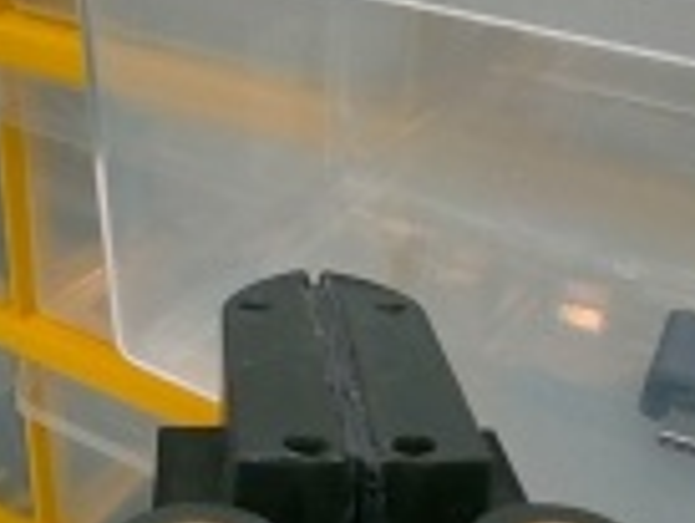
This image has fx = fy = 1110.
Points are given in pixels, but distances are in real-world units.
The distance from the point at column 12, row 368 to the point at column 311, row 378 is 26.1 centimeters.
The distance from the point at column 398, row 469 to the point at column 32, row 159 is 24.4 centimeters.
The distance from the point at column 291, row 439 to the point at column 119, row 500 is 28.8 centimeters.
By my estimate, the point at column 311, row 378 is 9.4 centimeters from the camera.
